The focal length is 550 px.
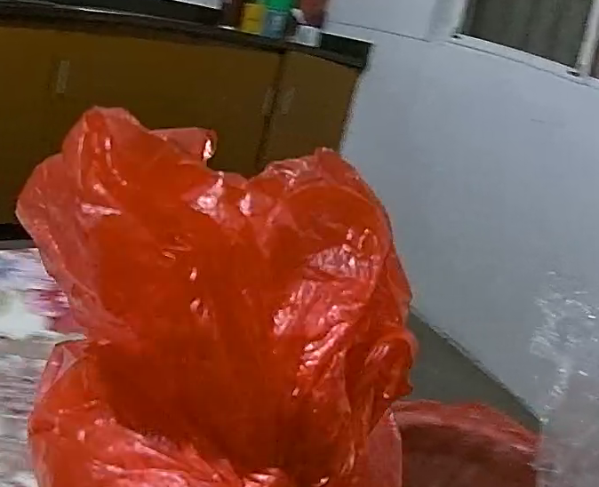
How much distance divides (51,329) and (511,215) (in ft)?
5.05

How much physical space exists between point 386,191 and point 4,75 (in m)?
1.38

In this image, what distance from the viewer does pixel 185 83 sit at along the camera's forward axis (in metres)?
1.76

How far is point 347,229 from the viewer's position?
0.390 feet

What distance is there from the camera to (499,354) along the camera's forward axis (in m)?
1.67

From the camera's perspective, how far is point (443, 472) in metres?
0.45

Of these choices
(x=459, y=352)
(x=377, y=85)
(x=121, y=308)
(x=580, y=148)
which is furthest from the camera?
(x=377, y=85)

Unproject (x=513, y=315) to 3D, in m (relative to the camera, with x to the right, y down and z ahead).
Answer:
(0.684, 0.198, 1.636)

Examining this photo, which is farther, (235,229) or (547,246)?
(547,246)

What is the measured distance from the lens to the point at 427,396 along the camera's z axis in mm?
1452

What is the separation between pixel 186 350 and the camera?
92mm

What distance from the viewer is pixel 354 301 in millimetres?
108

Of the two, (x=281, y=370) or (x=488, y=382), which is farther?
(x=488, y=382)

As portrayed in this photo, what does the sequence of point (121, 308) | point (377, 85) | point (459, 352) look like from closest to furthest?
point (121, 308), point (459, 352), point (377, 85)

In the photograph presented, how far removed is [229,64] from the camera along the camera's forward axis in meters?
1.82

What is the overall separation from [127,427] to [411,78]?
6.702 feet

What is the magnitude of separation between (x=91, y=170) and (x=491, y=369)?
1769 millimetres

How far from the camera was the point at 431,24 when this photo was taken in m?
1.88

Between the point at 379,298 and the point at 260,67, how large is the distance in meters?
1.90

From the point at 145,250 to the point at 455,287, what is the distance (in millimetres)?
1813

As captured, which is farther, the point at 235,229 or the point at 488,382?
the point at 488,382

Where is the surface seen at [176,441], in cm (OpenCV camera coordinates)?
(-2.1, 3.4, 8.9)

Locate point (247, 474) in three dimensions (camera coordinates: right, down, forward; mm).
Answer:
(-9, 41, 91)
